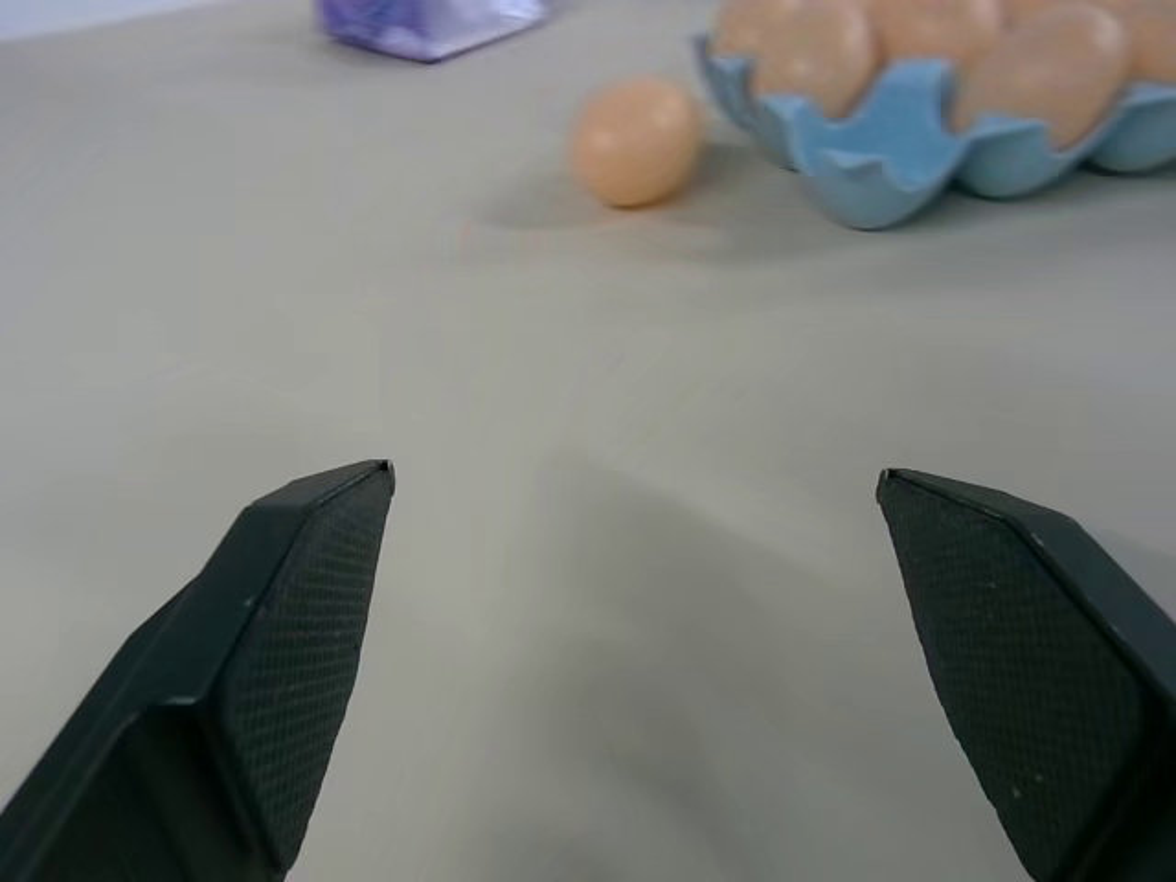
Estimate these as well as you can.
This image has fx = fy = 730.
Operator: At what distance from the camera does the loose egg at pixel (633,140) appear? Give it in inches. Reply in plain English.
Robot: In camera coordinates, the loose egg at pixel (633,140) has a depth of 9.0 in.
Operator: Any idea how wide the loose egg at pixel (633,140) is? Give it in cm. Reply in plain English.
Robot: The loose egg at pixel (633,140) is approximately 4.6 cm in width.
